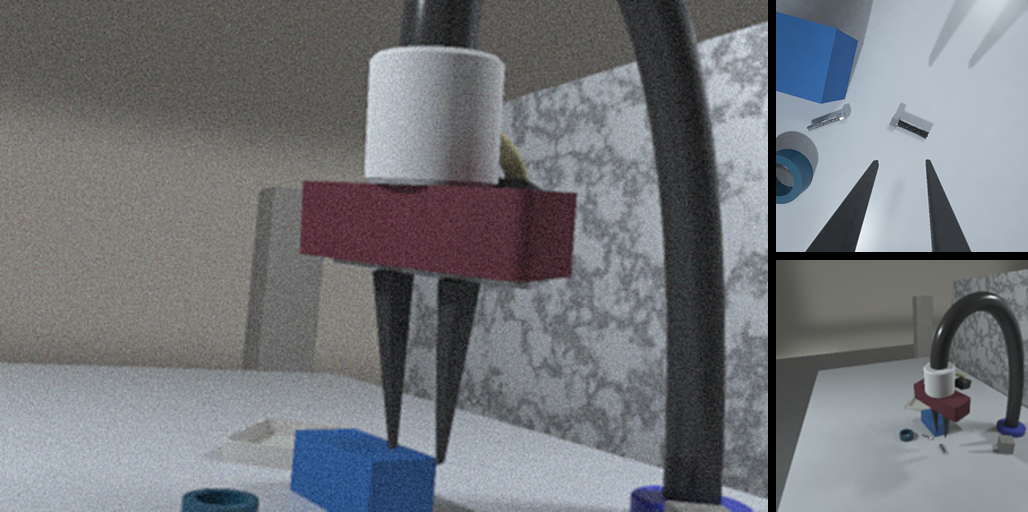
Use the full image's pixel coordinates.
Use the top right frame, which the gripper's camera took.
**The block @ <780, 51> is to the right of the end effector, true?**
No.

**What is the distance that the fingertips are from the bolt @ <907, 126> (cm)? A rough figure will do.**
6 centimetres.

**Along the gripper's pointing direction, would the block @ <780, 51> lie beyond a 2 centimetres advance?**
Yes.

